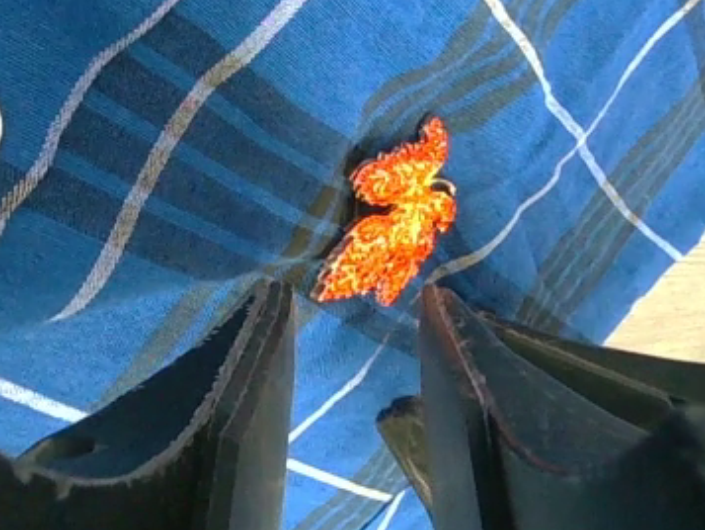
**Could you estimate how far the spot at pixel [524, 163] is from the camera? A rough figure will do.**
20cm

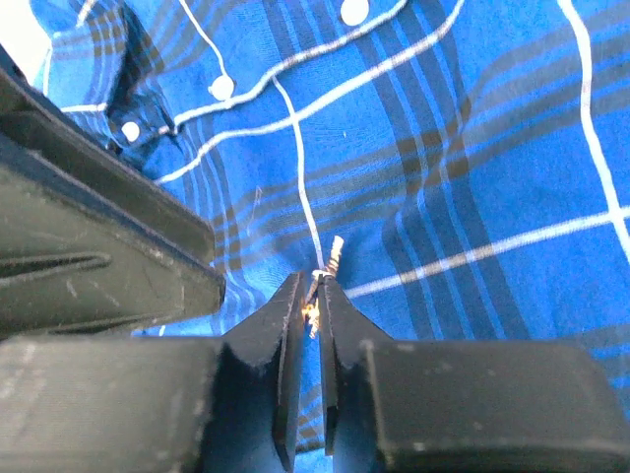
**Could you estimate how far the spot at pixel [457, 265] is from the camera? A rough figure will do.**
15cm

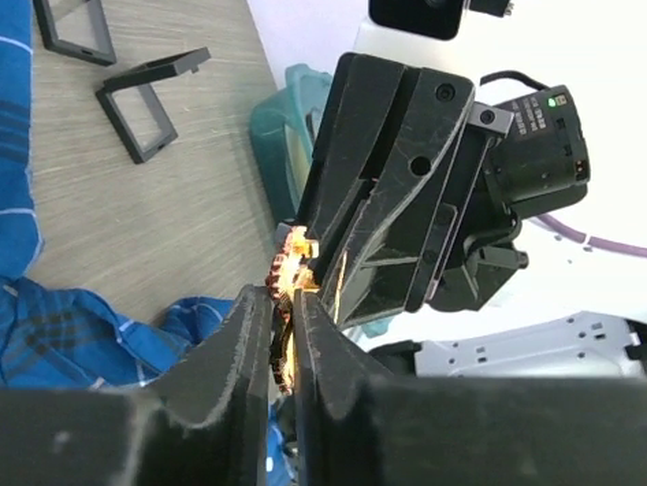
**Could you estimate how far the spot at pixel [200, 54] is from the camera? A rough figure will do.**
45cm

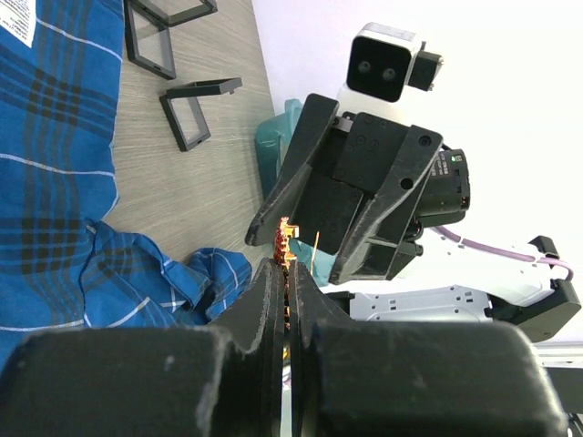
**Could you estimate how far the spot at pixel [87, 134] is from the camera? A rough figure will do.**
29cm

